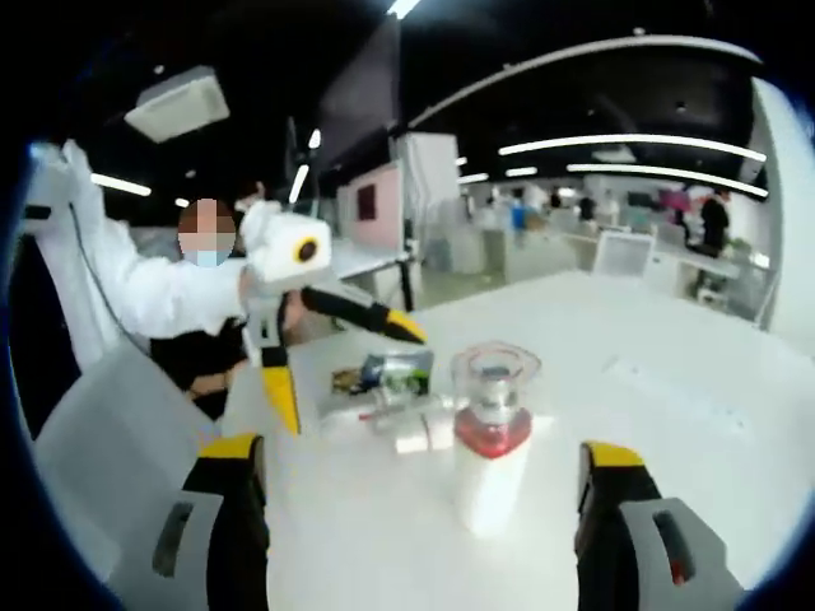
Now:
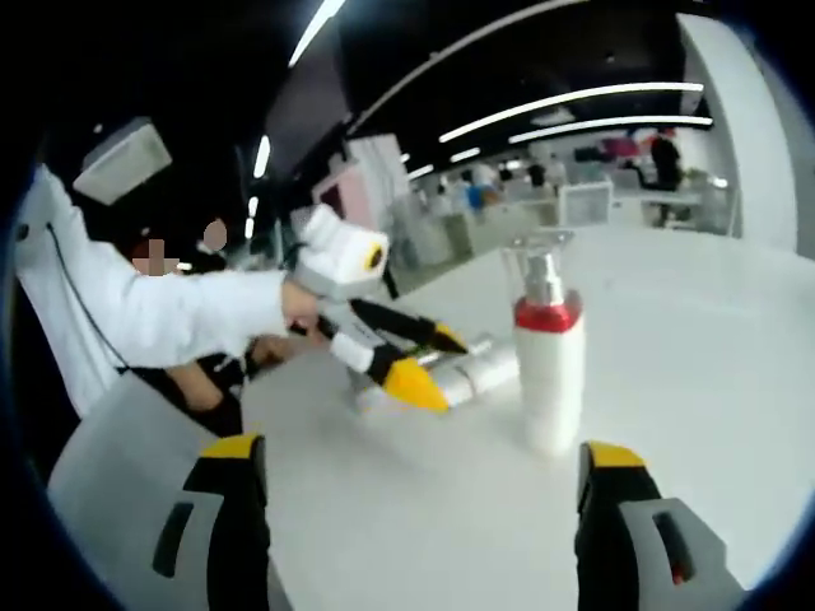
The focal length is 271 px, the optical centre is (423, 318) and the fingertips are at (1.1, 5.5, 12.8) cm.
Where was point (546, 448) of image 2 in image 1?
[473, 529]
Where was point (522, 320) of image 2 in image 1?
[459, 431]
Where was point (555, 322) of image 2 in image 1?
[489, 447]
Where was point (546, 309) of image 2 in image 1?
[484, 431]
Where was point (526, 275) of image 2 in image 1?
[474, 387]
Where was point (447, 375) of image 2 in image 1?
[408, 421]
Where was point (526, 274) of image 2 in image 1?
[474, 386]
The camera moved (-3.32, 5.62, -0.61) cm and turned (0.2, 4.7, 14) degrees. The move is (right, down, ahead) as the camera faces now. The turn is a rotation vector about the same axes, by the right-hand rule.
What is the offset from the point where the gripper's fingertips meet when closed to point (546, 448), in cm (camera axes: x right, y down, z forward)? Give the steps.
In image 1: (473, 529)
Lens distortion: too large to triangulate
Depth ≈ 18.2 cm
Right of the camera ≈ 9.8 cm
Down from the camera ≈ 10.4 cm
Offset = (right, down, depth) - fingertips = (9.8, 10.4, 18.2) - (1.1, 5.5, 12.8) = (8.7, 4.9, 5.4) cm
Would closing now pinch that exact spot? no
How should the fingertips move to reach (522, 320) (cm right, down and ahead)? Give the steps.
In image 1: (459, 431)
Lens distortion: small
Corrected for the turn = (459, 431) rotated by (-0.2, -4.7, -14) degrees = (463, 422)
Shift in y = 422 - 320 = 102 px
Pixels from centre = 422 - 318 = 104 px
Depth = (focal length * move down - pixels from centre * move ahead) / shift = (271 * 5.62 - 104 * (-0.61)) / 102 = (1523.02 - (-63.44)) / 102 = 1586.46 / 102 = 15.6 cm
Right of the camera ≈ 5.9 cm
Down from the camera ≈ 0.1 cm
Offset = (right, down, depth) - fingertips = (5.9, 0.1, 15.6) - (1.1, 5.5, 12.8) = (4.8, -5.4, 2.8) cm
Would closing now pinch that exact spot? no
